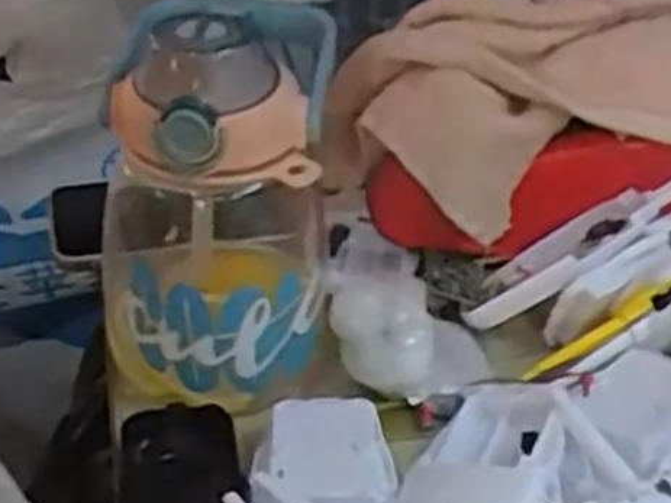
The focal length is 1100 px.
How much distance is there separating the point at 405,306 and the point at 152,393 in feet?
0.432

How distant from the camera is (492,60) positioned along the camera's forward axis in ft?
1.898

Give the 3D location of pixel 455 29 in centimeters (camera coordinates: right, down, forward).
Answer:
(6.0, -11.1, 57.2)

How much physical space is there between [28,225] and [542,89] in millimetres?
379

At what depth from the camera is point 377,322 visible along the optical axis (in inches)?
20.43

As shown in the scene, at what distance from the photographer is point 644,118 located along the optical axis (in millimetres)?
575

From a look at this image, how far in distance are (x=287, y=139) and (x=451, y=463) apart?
16.0cm

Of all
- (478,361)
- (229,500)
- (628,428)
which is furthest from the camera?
(478,361)

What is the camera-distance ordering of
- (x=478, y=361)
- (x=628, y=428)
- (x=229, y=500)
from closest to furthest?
(x=229, y=500) → (x=628, y=428) → (x=478, y=361)

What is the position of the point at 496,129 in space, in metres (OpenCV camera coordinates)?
(0.079, -0.059, 0.556)

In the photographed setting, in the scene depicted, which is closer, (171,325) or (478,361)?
(171,325)

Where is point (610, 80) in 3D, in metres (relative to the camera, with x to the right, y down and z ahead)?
(0.140, -0.086, 0.580)

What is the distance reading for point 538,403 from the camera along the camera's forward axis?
505 millimetres

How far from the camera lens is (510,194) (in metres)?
0.574

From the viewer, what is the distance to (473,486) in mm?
463

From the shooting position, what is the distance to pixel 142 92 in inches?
18.29

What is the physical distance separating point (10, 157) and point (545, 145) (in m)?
0.359

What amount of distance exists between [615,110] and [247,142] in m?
0.211

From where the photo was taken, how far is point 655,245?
0.567 meters

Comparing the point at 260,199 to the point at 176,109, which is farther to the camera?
the point at 260,199

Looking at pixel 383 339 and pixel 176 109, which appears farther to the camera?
pixel 383 339

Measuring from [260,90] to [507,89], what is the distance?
17.0 centimetres

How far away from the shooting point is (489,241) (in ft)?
1.897
